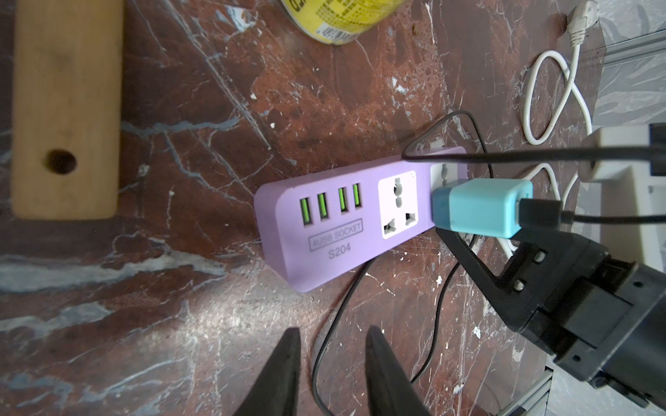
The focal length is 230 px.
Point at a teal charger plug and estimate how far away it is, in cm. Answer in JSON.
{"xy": [475, 205], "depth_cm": 13.7}
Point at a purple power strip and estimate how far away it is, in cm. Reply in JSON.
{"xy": [317, 250], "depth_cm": 11.3}
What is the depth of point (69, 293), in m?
0.089
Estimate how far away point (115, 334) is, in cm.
9.8
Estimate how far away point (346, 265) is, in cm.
12.4
